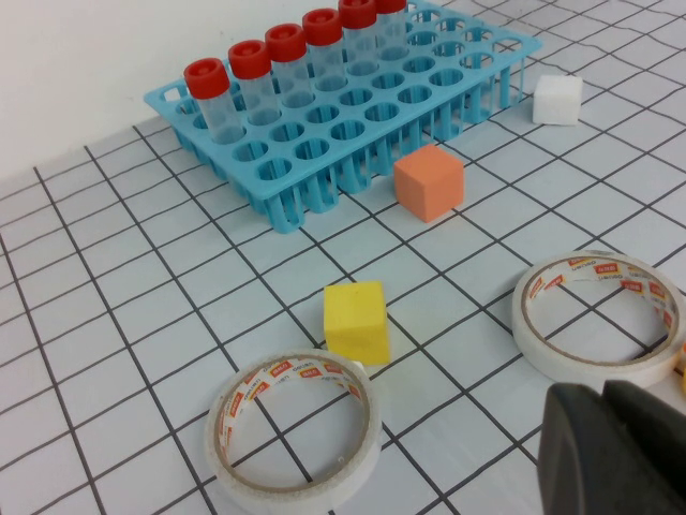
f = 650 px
- How distant is the orange cube located at column 430, row 176 from the tape roll located at column 325, row 494?
A) 22.9 cm
B) 2.9 cm
C) 5.8 cm
D) 11.5 cm
- A)
- How distant is the red cap located at column 249, row 56 from the yellow cube located at column 356, row 329?
A) 44.5 cm
B) 178.5 cm
C) 89.1 cm
D) 22.2 cm
- D)
- For my lab report, what is the width of the yellow cube located at column 356, row 329?
A) 3.4 cm
B) 6.5 cm
C) 12.2 cm
- A)
- To grasp the white cube located at column 558, row 91, what opening width is needed?
A) 7.1 cm
B) 3.5 cm
C) 1.7 cm
- B)
- I'm curious how wide the orange cube located at column 430, row 176 is.
A) 5.5 cm
B) 11.1 cm
C) 22.7 cm
- A)
- What's the camera's distance to the orange cube located at column 430, row 176?
A) 44.7 cm
B) 70.5 cm
- A)
- Tell me how wide the red cap located at column 249, row 56 is.
A) 14.5 cm
B) 8.4 cm
C) 4.9 cm
D) 2.8 cm
- D)
- Order the yellow cube located at column 356, row 329 and the white cube located at column 558, row 91 by distance to the camera: which is closest?
A) the yellow cube
B) the white cube
- A)
